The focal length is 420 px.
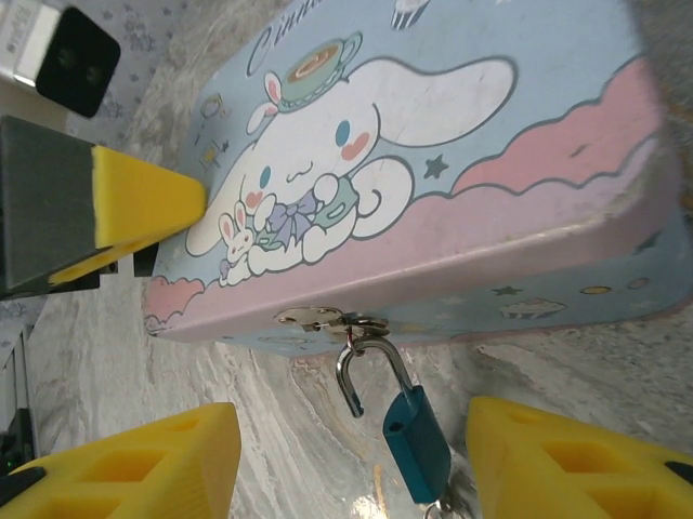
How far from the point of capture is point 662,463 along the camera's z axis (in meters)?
0.062

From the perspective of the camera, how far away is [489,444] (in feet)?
0.259

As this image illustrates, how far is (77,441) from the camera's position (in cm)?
36.2

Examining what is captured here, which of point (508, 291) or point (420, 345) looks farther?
point (420, 345)

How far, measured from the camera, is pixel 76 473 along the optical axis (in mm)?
64

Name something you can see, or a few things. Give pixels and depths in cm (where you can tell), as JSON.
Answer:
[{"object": "hasp", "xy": [323, 318], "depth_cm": 11.2}, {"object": "light-blue cartoon tin", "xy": [455, 130], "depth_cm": 8.3}, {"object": "teal padlock", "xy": [417, 446], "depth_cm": 11.6}, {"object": "key", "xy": [443, 506]}]

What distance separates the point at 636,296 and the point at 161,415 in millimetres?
279

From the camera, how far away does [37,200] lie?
0.126 meters

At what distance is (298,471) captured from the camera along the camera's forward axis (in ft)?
0.599

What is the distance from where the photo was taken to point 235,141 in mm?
153

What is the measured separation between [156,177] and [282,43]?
65 millimetres

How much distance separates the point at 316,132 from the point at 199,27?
1.685 ft

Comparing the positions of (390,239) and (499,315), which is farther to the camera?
(499,315)

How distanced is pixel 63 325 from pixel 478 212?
0.577 metres

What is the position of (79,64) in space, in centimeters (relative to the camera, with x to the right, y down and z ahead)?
(-11.8, -8.5, 18.3)

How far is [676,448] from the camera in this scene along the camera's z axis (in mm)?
102

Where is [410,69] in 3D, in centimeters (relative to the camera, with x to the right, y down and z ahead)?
(1.4, -4.4, 9.7)
